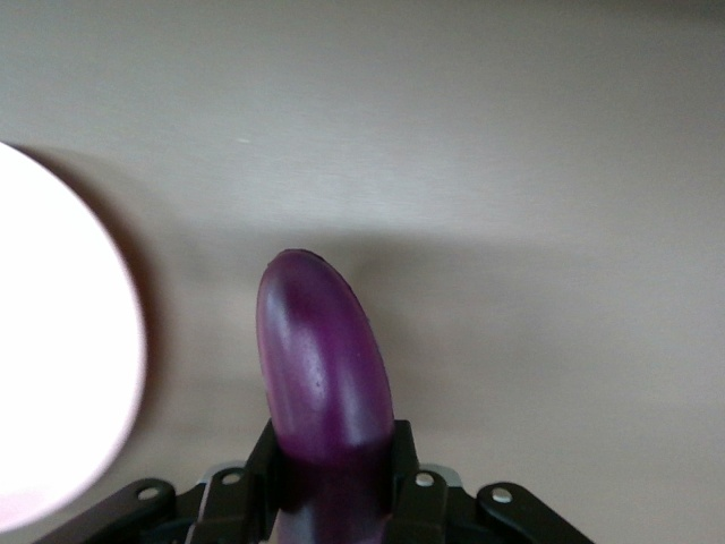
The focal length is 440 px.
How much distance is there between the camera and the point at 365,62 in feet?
0.71

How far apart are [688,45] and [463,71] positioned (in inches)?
4.32

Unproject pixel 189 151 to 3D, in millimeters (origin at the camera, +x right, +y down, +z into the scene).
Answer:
(-89, -63, 220)

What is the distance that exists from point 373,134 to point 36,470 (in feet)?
0.80

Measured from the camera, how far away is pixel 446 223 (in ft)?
0.73

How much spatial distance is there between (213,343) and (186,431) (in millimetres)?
51

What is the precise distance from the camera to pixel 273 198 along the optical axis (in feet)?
0.73

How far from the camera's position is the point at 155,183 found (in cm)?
22.2

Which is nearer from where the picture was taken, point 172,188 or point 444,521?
point 444,521

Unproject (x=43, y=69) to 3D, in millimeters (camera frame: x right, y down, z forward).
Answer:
(-160, -103, 217)

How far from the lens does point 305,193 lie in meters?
0.22

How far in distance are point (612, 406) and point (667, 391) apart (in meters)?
0.03

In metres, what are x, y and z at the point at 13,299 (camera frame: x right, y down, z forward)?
(-0.181, 0.012, 0.223)

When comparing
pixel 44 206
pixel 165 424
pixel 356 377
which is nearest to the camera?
pixel 356 377

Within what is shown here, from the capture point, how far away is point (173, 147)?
8.66 inches

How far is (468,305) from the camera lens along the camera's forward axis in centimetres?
22.9

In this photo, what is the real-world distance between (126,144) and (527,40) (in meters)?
0.21

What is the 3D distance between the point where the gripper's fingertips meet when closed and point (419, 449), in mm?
90

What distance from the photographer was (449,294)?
22.8 centimetres

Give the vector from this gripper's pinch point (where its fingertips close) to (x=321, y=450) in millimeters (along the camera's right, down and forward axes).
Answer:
(-2, -13, -40)

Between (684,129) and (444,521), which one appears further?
(684,129)

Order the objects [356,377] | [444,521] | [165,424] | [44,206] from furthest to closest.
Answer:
[165,424], [44,206], [356,377], [444,521]

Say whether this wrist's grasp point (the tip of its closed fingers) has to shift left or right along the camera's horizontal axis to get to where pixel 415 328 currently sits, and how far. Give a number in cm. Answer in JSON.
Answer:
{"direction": "right", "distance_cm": 3.6}

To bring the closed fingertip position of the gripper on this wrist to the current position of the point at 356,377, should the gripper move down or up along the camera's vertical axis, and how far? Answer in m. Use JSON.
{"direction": "up", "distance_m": 0.033}

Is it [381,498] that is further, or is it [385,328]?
[385,328]

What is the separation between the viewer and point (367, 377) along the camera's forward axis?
13.0cm
